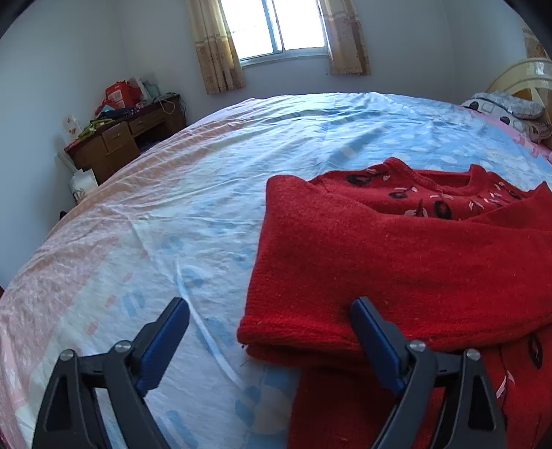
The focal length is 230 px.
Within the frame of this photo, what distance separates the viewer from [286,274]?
12.1 cm

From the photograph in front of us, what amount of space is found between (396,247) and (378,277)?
1.20 inches

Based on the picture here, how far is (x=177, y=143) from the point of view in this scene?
49.1cm

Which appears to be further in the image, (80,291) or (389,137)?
(389,137)

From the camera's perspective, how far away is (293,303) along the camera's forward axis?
10.7 centimetres

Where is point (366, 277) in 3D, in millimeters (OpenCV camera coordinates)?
(52, 30, 118)

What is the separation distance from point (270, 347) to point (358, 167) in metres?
0.25

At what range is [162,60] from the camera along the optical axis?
167.0 cm

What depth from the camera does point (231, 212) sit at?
9.27 inches

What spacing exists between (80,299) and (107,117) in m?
1.70

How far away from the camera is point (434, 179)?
0.22 metres

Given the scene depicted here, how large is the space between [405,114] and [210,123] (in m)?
0.64

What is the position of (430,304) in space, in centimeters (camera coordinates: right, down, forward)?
(9.0, 4.4, 10.1)

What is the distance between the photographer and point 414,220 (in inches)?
6.07

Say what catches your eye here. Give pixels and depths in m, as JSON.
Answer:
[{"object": "bed", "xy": [201, 194], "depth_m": 0.282}]

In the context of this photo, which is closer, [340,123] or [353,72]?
[340,123]

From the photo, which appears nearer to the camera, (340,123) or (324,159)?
(324,159)

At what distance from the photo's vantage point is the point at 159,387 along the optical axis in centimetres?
9.7
